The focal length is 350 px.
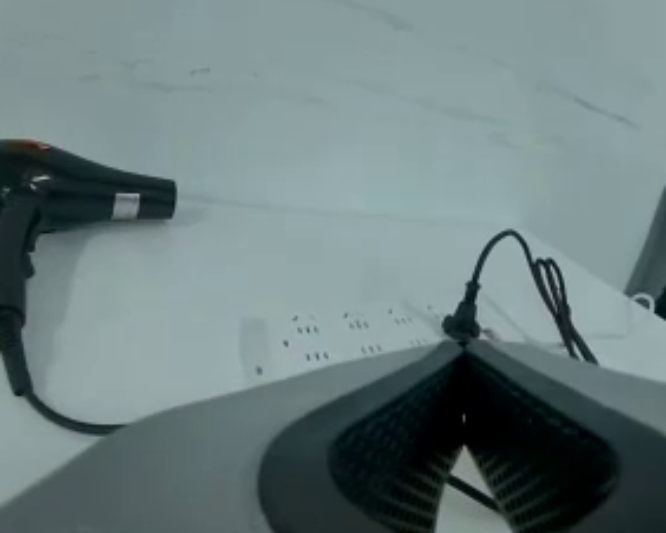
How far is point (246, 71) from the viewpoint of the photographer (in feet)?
1.45

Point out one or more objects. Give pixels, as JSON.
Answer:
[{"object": "black hair dryer", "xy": [64, 187]}]

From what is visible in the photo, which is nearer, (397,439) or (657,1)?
(397,439)

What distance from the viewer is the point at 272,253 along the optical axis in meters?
0.44

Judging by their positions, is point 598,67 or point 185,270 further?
point 598,67

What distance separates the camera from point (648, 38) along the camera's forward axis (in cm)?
49.8

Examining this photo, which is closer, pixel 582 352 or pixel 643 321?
pixel 582 352

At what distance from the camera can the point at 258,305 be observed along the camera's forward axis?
0.36 meters

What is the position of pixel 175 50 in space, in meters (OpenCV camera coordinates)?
(-0.216, -0.251, 0.413)

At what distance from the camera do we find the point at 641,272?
0.96m

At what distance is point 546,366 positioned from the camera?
0.268 feet

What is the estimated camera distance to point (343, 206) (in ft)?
1.88

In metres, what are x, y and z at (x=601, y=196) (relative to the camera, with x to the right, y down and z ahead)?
(0.661, -0.148, 0.713)

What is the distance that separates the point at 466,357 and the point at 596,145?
2.674ft

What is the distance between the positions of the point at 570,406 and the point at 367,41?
0.51 m

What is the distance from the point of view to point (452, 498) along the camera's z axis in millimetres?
211

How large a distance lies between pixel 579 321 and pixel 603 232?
589mm
